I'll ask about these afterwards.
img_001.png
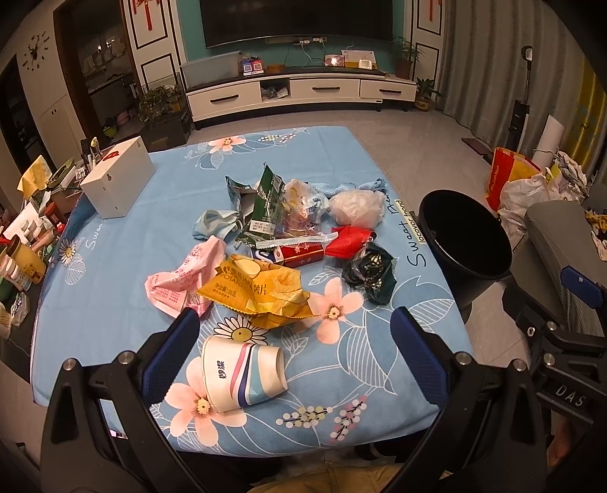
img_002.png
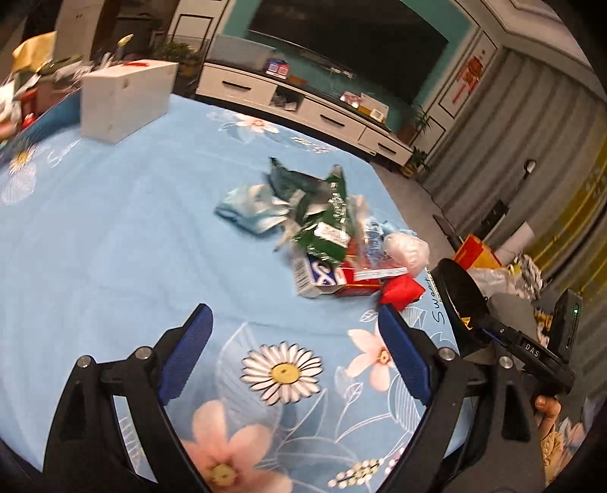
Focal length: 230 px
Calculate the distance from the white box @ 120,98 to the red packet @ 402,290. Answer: 19 inches.
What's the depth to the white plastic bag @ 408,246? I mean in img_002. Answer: 11 inches.
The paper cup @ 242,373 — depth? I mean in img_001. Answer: 8 inches.
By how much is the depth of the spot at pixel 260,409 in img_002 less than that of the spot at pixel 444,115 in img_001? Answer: 68 inches.
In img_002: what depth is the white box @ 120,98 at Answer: 9 inches.
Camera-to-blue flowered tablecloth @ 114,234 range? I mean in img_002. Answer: 7 inches.
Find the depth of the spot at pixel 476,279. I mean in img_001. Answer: 11 inches.
